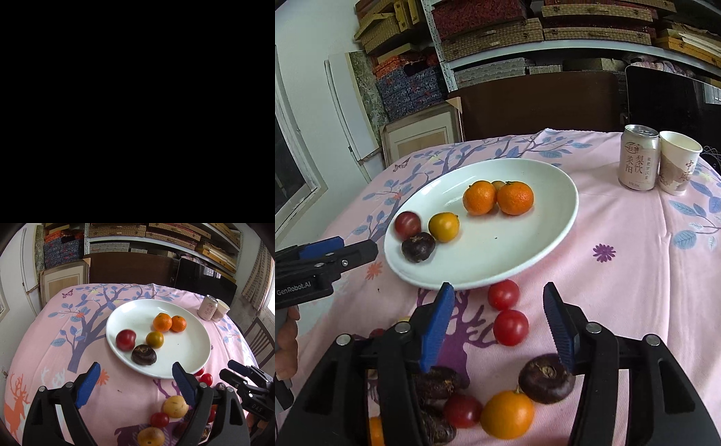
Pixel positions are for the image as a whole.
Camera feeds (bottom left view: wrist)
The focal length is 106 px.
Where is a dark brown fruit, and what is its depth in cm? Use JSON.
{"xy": [143, 355], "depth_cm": 18.4}
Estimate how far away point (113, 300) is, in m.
0.352
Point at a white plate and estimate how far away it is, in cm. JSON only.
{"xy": [185, 346], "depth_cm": 23.6}
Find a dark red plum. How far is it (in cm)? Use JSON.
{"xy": [125, 340], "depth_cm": 18.8}
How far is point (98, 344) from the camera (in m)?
0.224
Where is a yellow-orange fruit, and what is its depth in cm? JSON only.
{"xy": [155, 339], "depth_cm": 20.6}
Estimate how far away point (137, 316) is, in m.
0.292
